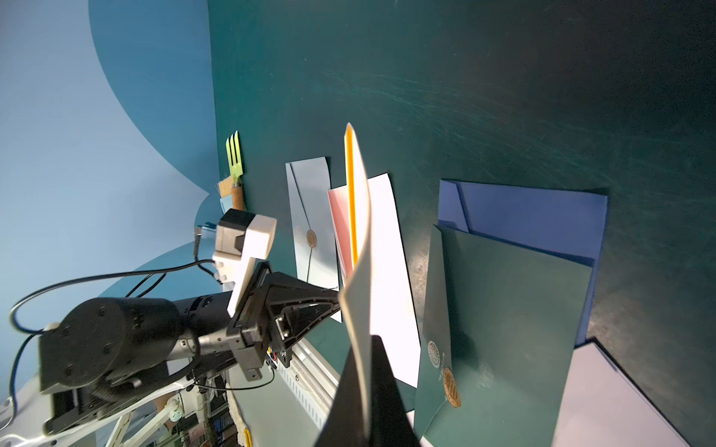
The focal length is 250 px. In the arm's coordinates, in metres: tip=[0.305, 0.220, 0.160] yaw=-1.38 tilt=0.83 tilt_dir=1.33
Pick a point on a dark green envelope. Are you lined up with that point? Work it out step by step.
Dark green envelope: pixel (515, 291)
Going straight down, the gripper lands at: (492, 257)
Offset right in the image ≈ 0.017 m
Offset up in the image ≈ -0.021 m
Image right, in the arm's axes = (cos(yaw), sin(yaw)) = (cos(-1.38), sin(-1.38)) = (0.190, -0.982)
Image up, in the arm's axes = (-sin(yaw), cos(yaw)) = (0.982, 0.190)
Move = offset right × image right + offset up × image up = 0.017 × (0.190, -0.982) + (-0.021) × (0.982, 0.190) = (-0.017, -0.021) m
New position = tip + move = (0.305, 0.220) + (-0.017, -0.021) = (0.288, 0.199) m
Distance to move = √((-0.017)² + (-0.021)²) = 0.027 m
Lined up (within 0.02 m)? 0.027 ≥ 0.02, so no
